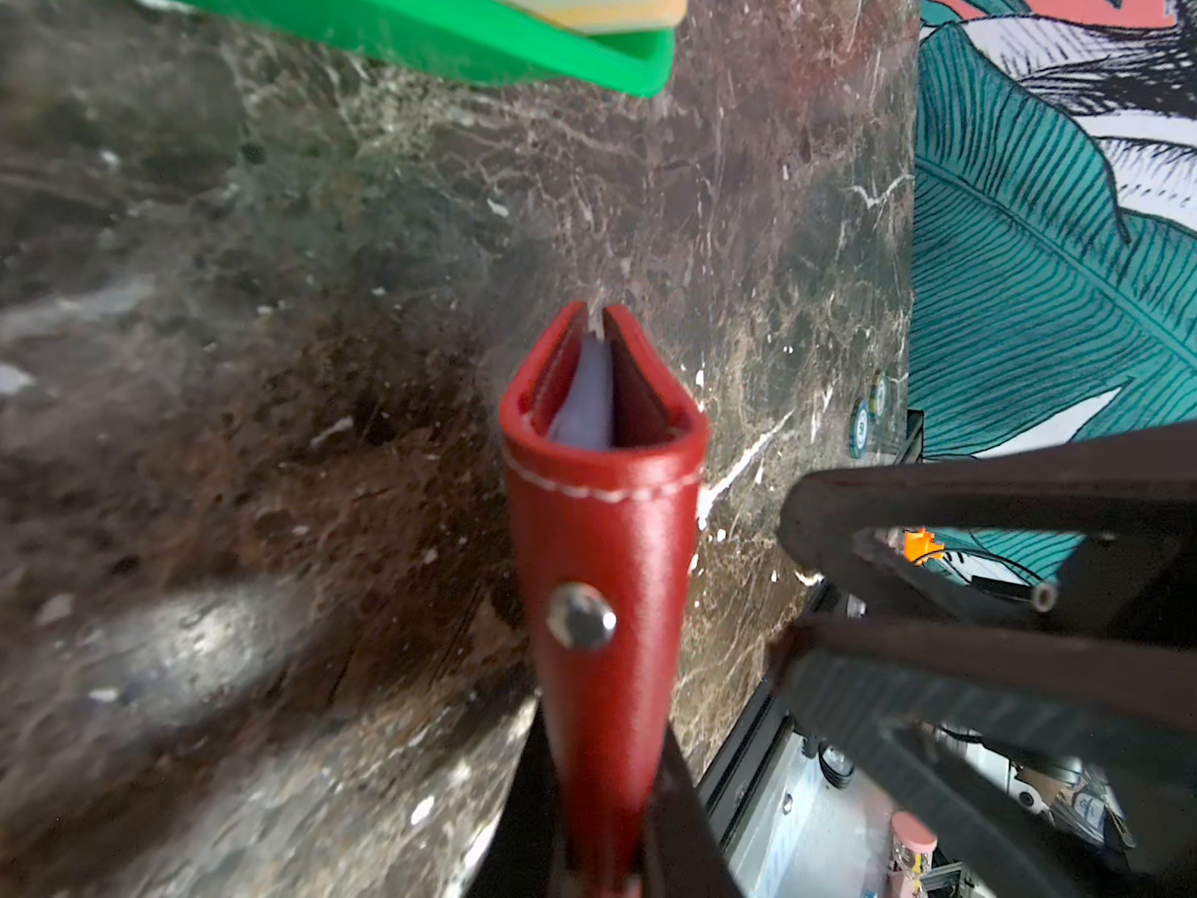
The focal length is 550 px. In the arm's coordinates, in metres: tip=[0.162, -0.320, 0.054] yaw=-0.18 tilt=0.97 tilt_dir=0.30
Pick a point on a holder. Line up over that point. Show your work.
Holder: pixel (607, 548)
Spot straight below the gripper: (446, 637)
Error right in the image ≈ -0.031 m (measured in the arm's xy plane; from this camera angle, the point appears right of the landing spot)
Error up in the image ≈ 0.040 m
Image right, in the arm's axes = (cos(yaw), sin(yaw)) = (cos(-0.18), sin(-0.18)) = (0.984, -0.179)
Image up, in the arm's axes = (-sin(yaw), cos(yaw)) = (0.179, 0.984)
Move = error right × image right + error up × image up = -0.031 × (0.984, -0.179) + 0.040 × (0.179, 0.984) = (-0.023, 0.045) m
Goal = tip + move = (0.162, -0.320) + (-0.023, 0.045) = (0.139, -0.275) m
Distance to move = √((-0.023)² + 0.045²) = 0.051 m
Lined up before moving (within 0.02 m)? 0.051 ≥ 0.02, so no
